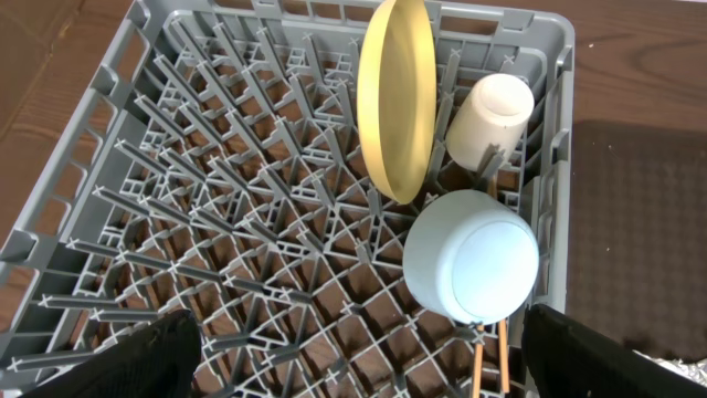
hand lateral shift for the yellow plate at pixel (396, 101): Right: 4.0 cm.
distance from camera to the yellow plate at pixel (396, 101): 35.7 cm.
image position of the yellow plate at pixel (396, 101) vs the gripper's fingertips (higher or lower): Higher.
